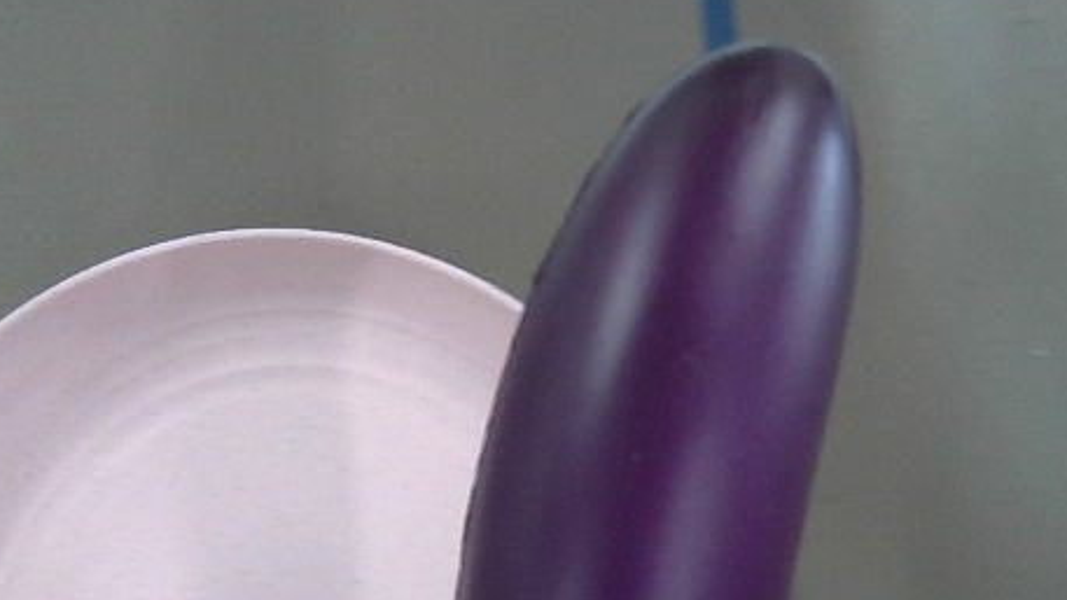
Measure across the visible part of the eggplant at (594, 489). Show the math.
Real size ≈ 3.8 cm
Endpoints: (477, 472), (803, 520)
Apparent size = √((803 - 477)² + (520 - 472)²) = 330 px
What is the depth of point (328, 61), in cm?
34.8
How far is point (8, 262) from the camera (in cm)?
33.3
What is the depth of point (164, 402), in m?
0.314
